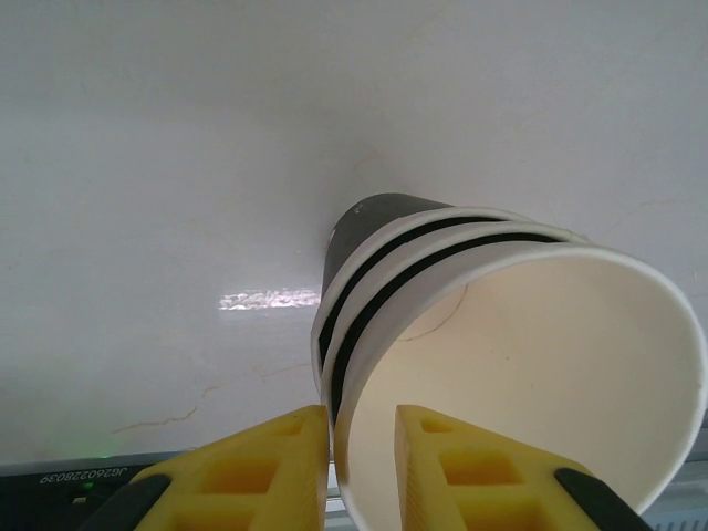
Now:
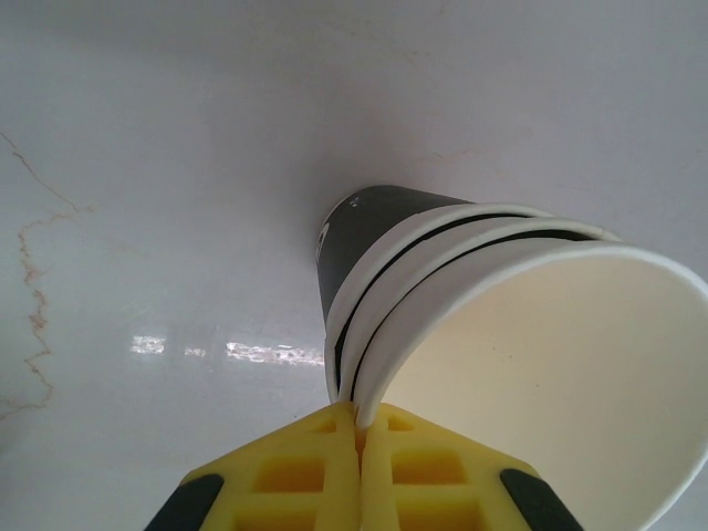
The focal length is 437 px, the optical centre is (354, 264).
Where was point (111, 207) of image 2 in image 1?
out of view
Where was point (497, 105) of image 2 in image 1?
out of view
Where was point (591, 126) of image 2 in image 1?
out of view
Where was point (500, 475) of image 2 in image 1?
on the gripper
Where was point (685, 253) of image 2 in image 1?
out of view
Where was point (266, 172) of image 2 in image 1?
out of view
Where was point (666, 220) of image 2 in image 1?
out of view
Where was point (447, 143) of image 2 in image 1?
out of view
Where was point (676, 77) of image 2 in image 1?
out of view
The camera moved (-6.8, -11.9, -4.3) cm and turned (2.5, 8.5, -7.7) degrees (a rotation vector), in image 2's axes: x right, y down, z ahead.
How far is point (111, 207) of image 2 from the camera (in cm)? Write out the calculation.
Match in image 1: out of view, so can't triangulate
Estimated depth ≈ 18.9 cm
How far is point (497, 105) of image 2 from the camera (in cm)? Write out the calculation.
Match in image 1: out of view, so can't triangulate
Estimated depth ≈ 21.8 cm
